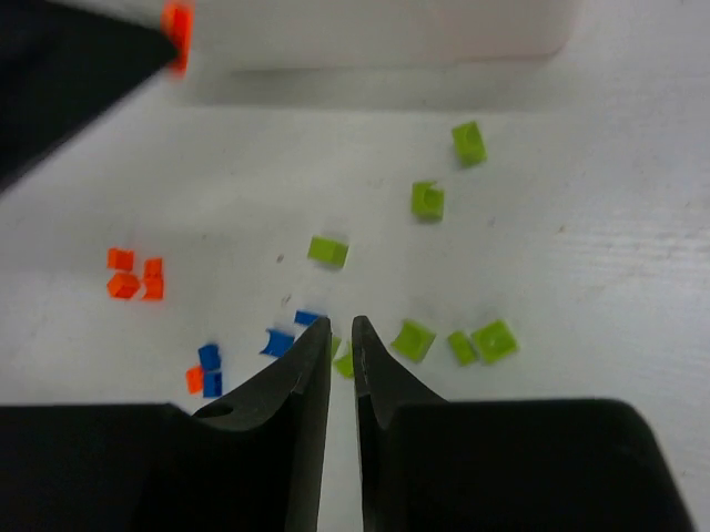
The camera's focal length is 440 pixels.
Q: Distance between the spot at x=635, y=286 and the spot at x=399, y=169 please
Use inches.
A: 5.2 inches
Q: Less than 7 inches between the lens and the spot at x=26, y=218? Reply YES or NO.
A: NO
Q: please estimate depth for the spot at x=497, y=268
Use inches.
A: 8.5 inches
